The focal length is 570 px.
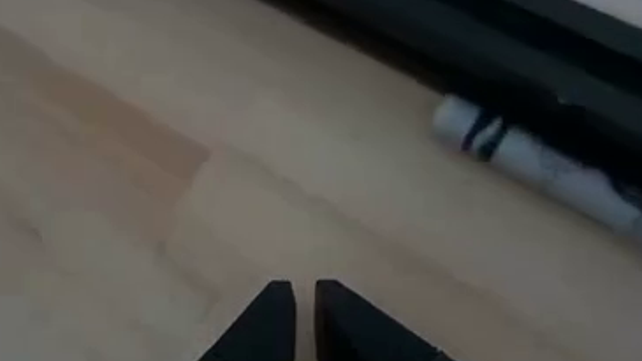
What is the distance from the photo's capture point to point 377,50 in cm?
13.7

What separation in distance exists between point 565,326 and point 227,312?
67 millimetres

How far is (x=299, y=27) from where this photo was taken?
141 mm

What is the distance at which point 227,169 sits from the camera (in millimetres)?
131

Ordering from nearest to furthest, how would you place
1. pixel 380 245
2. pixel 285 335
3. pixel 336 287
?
pixel 285 335
pixel 336 287
pixel 380 245

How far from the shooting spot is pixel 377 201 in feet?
0.413

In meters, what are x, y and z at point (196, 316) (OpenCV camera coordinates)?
(-0.027, 0.029, 0.121)

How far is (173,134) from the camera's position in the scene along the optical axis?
0.444ft

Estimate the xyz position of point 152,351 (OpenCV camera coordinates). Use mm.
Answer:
(-37, 37, 120)

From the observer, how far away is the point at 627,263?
118 millimetres

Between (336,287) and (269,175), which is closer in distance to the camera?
(336,287)

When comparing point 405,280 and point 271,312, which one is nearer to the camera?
point 271,312

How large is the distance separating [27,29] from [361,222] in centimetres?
10.5

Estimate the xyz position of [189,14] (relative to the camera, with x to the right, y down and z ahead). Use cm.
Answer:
(-3.4, -4.2, 14.6)

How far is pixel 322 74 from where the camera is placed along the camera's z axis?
13.7 centimetres

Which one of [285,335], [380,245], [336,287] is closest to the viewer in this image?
[285,335]

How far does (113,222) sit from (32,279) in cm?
2.3

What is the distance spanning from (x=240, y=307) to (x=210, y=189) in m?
0.028

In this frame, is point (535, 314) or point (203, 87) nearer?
point (535, 314)

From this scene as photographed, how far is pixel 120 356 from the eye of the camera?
12.0 centimetres

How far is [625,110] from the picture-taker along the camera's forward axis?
0.362ft

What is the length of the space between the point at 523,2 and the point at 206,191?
0.076 meters
